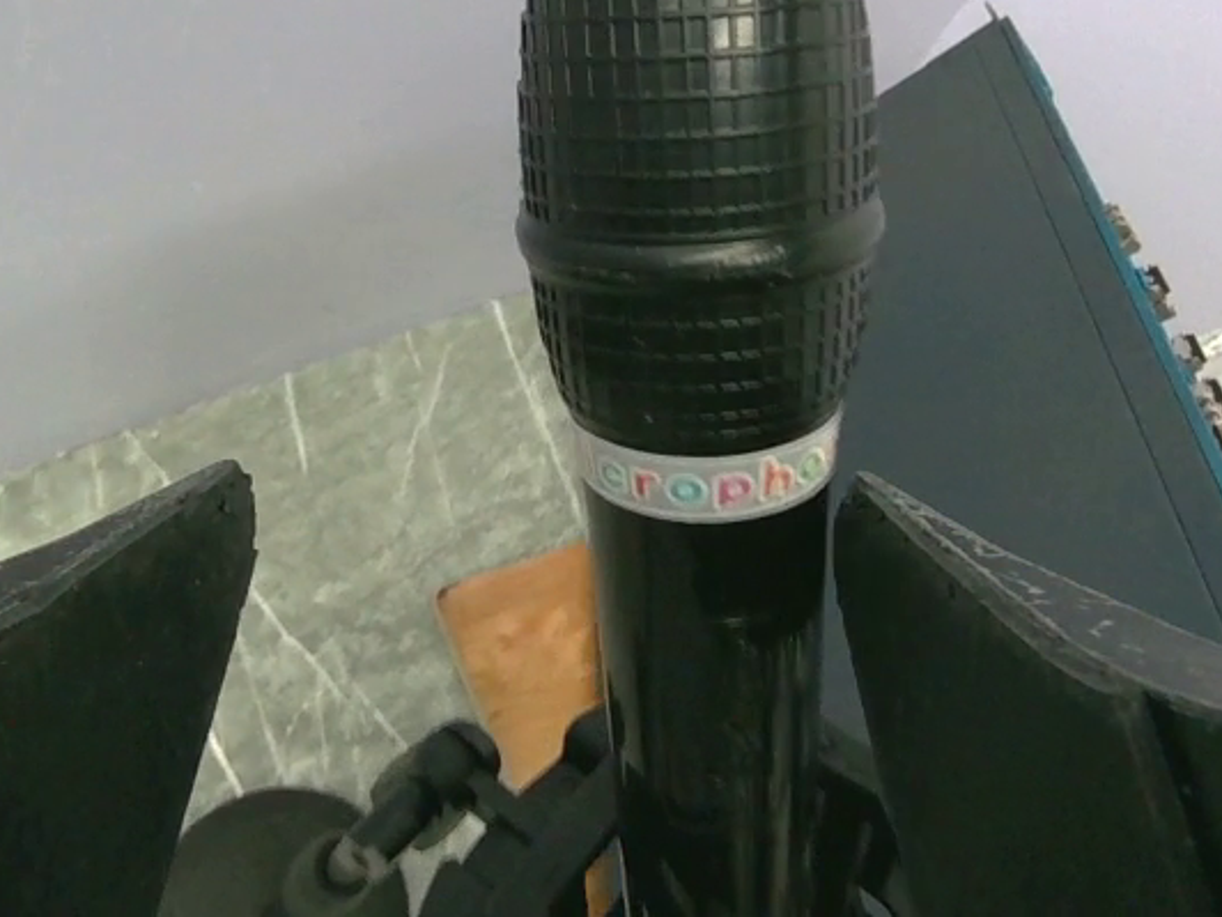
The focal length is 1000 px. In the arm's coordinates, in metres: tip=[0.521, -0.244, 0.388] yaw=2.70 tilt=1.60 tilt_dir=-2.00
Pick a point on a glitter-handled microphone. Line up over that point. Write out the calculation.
Glitter-handled microphone: at (697, 90)
Where the gripper would land: (542, 488)
Gap right in the image ≈ -0.005 m, after correcting for the viewing angle (in raw pixels, the point is right of the landing spot)
Gap up in the image ≈ 0.008 m
Image right, in the arm's axes = (cos(yaw), sin(yaw)) = (cos(2.70), sin(2.70)) = (-0.904, 0.427)
Image up, in the arm's axes = (-sin(yaw), cos(yaw)) = (-0.427, -0.904)
Move = gap right × image right + gap up × image up = -0.005 × (-0.904, 0.427) + 0.008 × (-0.427, -0.904) = (0.001, -0.009) m
Target = tip + move = (0.521, -0.244) + (0.001, -0.009) = (0.522, -0.253) m
Length of the move = √(0.001² + (-0.009)²) = 0.009 m
Lined up before moving (within 0.02 m)? 0.009 < 0.02, so yes
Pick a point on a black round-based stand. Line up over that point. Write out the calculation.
Black round-based stand: at (244, 846)
Where the gripper would land: (542, 488)
Gap right in the image ≈ -0.018 m
Gap up in the image ≈ 0.033 m, after correcting for the viewing angle (in raw pixels, the point is below the landing spot)
Image right, in the arm's axes = (cos(yaw), sin(yaw)) = (cos(2.70), sin(2.70)) = (-0.904, 0.427)
Image up, in the arm's axes = (-sin(yaw), cos(yaw)) = (-0.427, -0.904)
Move = gap right × image right + gap up × image up = -0.018 × (-0.904, 0.427) + 0.033 × (-0.427, -0.904) = (0.002, -0.038) m
Target = tip + move = (0.521, -0.244) + (0.002, -0.038) = (0.523, -0.282) m
Length of the move = √(0.002² + (-0.038)²) = 0.038 m
Lined up before moving (within 0.02 m)? 0.038 ≥ 0.02, so no
